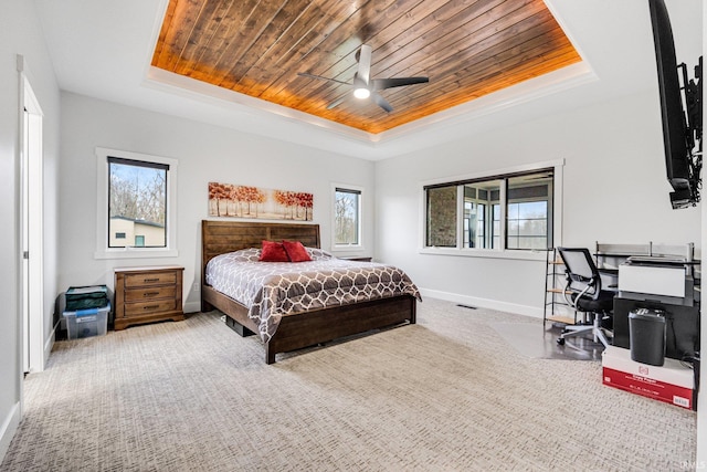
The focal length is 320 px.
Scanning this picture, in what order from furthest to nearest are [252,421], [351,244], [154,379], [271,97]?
[351,244], [271,97], [154,379], [252,421]

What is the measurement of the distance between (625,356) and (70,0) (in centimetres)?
482

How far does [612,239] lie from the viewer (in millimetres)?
3715

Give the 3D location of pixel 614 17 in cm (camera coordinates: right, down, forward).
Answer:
(192, -160, 234)

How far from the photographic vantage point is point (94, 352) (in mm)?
2988

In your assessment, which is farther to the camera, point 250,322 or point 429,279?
point 429,279

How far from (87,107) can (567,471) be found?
5.50 metres

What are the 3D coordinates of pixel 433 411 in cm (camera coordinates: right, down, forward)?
(51, 111, 202)

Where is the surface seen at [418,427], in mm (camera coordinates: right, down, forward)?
(377, 1116, 1864)

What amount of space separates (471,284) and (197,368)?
3994 millimetres

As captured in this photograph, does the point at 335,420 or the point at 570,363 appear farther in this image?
the point at 570,363

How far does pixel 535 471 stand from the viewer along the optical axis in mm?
1513

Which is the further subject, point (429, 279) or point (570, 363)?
point (429, 279)

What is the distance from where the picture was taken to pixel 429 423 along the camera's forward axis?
6.22 feet

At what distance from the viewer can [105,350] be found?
9.92 feet

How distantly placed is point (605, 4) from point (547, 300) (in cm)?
325

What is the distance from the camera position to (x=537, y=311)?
4.29 meters

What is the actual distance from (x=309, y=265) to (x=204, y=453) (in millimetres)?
2449

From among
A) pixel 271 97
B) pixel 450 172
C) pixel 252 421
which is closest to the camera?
pixel 252 421

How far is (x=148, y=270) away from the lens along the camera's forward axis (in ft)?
12.6

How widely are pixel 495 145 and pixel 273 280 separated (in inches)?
151

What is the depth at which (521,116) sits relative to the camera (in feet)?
13.9

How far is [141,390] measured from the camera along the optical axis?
2.28m
